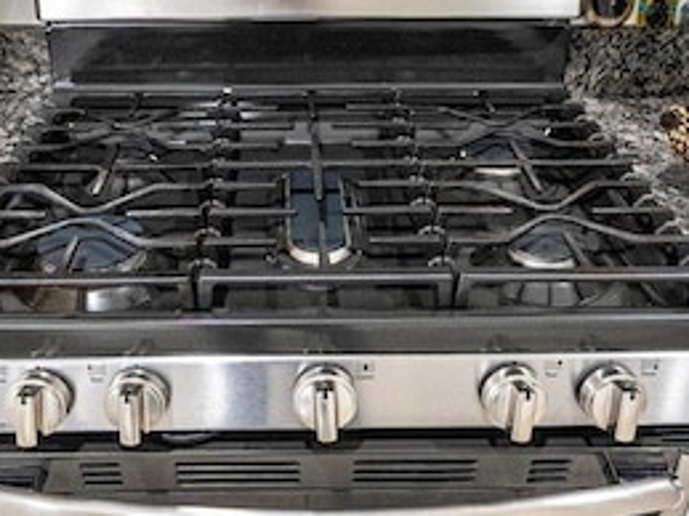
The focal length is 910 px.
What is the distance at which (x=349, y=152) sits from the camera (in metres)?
1.10

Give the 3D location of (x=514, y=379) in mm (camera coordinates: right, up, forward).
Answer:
(150, -107, 811)

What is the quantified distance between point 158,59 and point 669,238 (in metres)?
0.74

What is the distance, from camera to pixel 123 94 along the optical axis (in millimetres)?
1279

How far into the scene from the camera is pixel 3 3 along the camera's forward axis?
4.28 ft

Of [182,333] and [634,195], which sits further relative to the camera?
[634,195]

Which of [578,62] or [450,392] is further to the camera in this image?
[578,62]

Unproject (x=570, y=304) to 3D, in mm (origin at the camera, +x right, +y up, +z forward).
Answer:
(211, -44, 863)

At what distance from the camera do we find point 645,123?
130 cm

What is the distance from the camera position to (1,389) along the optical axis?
0.81 m

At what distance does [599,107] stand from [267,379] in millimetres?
766

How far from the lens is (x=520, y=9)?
1297mm

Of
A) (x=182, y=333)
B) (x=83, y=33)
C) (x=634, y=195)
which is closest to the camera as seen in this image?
(x=182, y=333)

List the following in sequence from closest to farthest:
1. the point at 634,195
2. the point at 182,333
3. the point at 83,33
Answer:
the point at 182,333, the point at 634,195, the point at 83,33

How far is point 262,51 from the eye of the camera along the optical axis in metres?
1.29

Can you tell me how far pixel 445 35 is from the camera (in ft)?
4.27

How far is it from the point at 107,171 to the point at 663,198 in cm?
65

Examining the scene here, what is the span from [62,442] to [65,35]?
2.13 feet

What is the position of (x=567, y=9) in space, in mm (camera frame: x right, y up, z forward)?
(316, 354, 1305)

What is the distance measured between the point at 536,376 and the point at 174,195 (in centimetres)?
44

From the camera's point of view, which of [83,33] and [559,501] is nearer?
[559,501]

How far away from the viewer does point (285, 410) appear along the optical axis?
0.83 metres

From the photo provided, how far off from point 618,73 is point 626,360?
0.66 m
